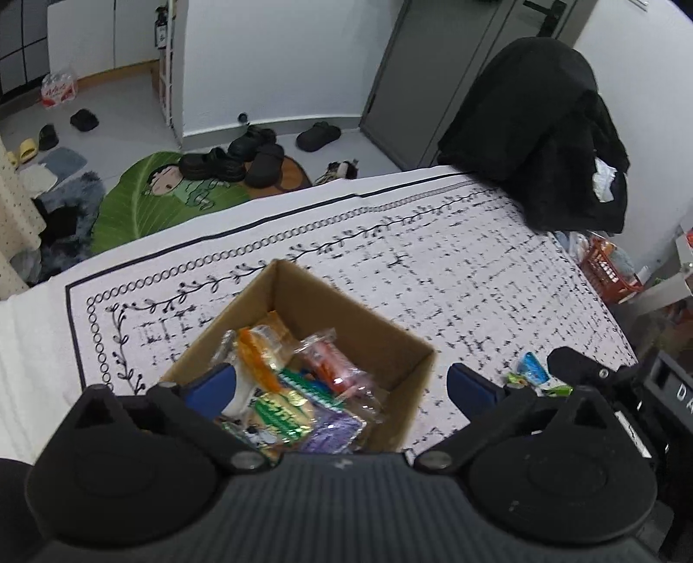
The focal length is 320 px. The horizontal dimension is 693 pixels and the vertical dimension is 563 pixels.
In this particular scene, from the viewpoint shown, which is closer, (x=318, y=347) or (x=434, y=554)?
(x=434, y=554)

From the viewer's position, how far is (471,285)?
0.417 meters

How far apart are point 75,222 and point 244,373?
101.7 cm

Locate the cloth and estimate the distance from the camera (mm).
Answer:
(454,276), 418 mm

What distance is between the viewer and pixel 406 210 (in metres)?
0.476

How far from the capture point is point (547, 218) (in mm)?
517

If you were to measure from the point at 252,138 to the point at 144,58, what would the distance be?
54.59 inches

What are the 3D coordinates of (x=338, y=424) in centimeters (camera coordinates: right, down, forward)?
(-0.3, 10.1, 22.5)

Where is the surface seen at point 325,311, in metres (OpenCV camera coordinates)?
(-0.013, 0.019, 0.269)

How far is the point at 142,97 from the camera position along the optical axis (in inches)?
51.03

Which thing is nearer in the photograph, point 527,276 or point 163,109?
point 527,276

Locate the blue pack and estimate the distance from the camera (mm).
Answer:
(535, 372), 336 mm

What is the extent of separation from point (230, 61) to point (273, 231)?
0.989 meters

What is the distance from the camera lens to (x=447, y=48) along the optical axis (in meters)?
0.967

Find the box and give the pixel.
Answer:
(347, 329)

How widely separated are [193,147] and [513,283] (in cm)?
123.7

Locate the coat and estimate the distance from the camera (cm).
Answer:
(542, 138), 44.9 cm

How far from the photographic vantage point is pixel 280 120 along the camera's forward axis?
1.265 metres

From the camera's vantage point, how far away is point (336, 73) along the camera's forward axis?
1.203 meters

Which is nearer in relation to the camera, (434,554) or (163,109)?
(434,554)

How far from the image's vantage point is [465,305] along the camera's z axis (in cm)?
39.7
